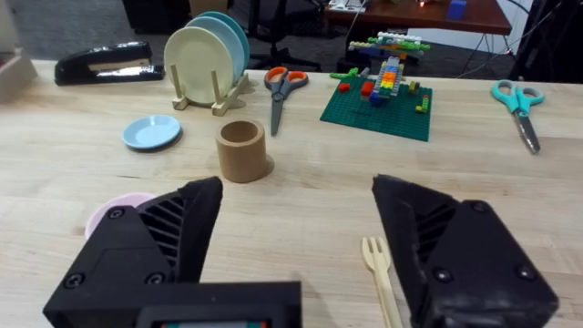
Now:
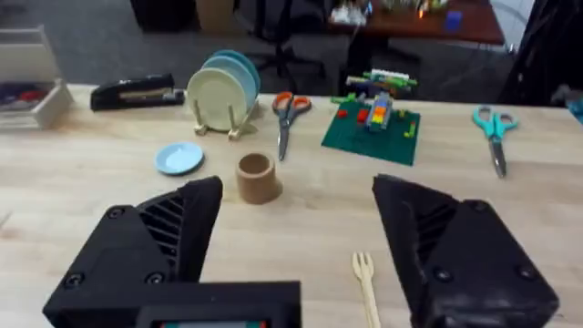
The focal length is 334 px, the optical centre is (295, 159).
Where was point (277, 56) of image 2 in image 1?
[272, 55]
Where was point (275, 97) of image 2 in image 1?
[267, 72]
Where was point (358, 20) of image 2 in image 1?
[357, 8]
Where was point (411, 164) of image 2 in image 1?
[426, 140]
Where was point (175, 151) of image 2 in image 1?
[147, 125]
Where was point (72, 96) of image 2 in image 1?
[36, 70]
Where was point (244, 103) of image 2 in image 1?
[230, 70]
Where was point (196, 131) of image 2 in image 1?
[175, 105]
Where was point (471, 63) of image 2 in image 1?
[470, 64]
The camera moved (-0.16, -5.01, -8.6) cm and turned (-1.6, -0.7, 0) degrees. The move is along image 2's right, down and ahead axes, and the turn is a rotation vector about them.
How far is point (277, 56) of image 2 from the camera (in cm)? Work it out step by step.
In image 1: (272, 55)
Lens distortion: small
Corrected for the turn = (272, 55) rotated by (1.6, 0.7, 0) degrees = (276, 45)
Parallax in y = 45 - 56 = -11 px
Pixels from centre = 45 - 159 = -114 px
Depth = (focal length * move down - pixels from centre * move ahead) / parallax = (334 * (-5.01) - (-114) * (-8.6)) / (-11) = (-1673.34 - 980.4) / (-11) = -2653.74 / (-11) = 241.2 cm
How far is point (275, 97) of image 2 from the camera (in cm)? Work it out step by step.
In image 1: (267, 72)
Lens distortion: small
Corrected for the turn = (267, 72) rotated by (1.6, 0.7, 0) degrees = (271, 62)
Parallax in y = 62 - 97 = -35 px
Pixels from centre = 62 - 159 = -97 px
Depth = (focal length * move down - pixels from centre * move ahead) / parallax = (334 * (-5.01) - (-97) * (-8.6)) / (-35) = (-1673.34 - 834.2) / (-35) = -2507.54 / (-35) = 71.6 cm
